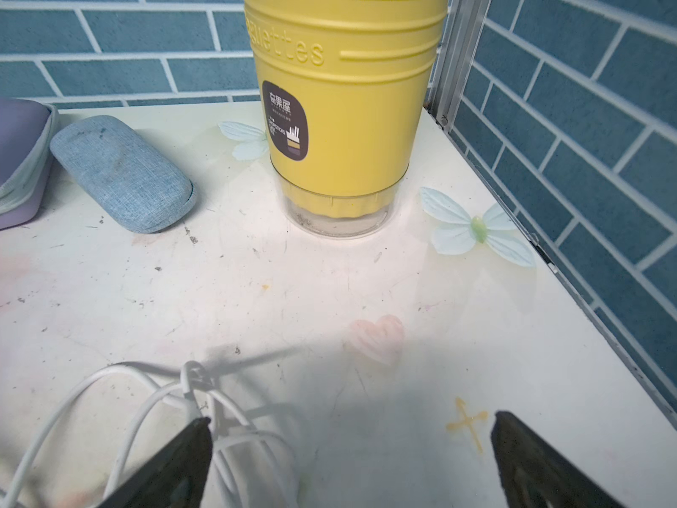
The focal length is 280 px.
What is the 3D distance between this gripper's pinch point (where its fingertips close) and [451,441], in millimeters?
95

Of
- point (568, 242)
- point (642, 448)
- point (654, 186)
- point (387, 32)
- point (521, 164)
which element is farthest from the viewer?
point (521, 164)

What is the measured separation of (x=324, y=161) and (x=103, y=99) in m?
0.355

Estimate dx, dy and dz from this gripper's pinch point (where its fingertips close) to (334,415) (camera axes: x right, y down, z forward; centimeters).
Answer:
(-0.5, 3.1, 6.5)

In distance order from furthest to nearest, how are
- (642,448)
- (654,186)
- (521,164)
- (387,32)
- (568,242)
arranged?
(521,164)
(568,242)
(654,186)
(642,448)
(387,32)

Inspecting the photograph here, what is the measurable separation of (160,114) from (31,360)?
0.294m

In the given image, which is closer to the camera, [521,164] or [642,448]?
[642,448]

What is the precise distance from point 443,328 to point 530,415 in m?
0.066

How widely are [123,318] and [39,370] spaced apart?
1.77 inches

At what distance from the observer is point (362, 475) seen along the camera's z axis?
141 mm

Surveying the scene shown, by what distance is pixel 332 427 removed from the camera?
0.154m

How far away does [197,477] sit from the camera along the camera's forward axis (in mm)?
85

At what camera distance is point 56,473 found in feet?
0.448

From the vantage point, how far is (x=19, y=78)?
0.336 m

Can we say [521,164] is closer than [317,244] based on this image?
No

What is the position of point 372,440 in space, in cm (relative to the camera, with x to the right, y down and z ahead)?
(1.8, 9.4, 15.2)

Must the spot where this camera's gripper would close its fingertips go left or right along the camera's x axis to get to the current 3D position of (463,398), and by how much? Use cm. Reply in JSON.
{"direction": "right", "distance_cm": 7.3}

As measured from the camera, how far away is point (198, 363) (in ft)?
0.566

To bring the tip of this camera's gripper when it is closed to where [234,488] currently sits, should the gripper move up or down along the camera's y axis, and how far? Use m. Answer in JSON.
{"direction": "down", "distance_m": 0.052}

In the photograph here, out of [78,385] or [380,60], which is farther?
[78,385]

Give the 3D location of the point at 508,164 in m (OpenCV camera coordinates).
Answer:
(0.208, -0.102, 0.347)

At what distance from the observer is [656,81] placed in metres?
0.201

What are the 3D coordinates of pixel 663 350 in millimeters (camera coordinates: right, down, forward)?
(246, 68, 208)

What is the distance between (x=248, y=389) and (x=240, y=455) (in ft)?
0.101

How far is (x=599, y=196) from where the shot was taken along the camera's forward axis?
246 millimetres

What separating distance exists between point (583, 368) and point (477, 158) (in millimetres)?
292

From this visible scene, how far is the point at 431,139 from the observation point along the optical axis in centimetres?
37.2
